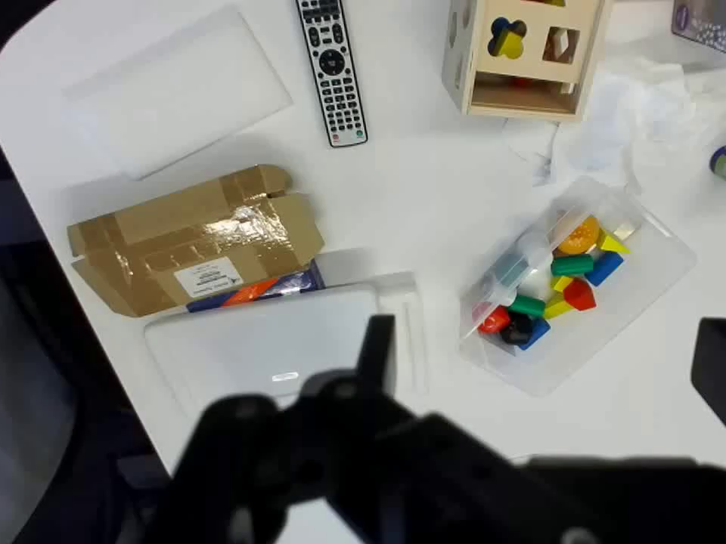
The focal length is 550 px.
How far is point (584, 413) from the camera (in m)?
1.118
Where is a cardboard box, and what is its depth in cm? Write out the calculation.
Position in the image: (225, 235)
Opposite edges: (82, 277), (309, 209)
Size in pixels = √((309 - 82)² + (277 - 209)²) = 237 px
Real size ≈ 30.4 cm
Distance = focal length · real size / size in pixels = 550 · 30.4 / 237 = 70.5 cm
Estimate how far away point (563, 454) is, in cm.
117.9
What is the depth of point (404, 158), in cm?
76.4
